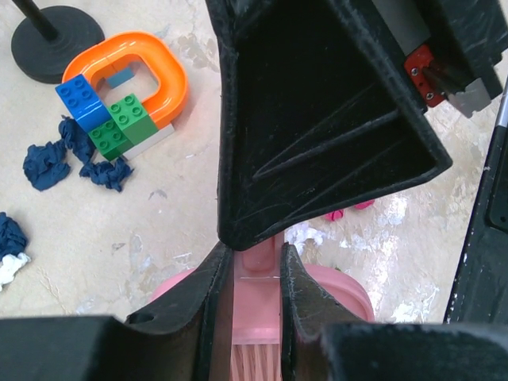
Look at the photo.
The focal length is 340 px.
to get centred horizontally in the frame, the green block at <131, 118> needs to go right.
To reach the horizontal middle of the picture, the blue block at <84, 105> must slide right.
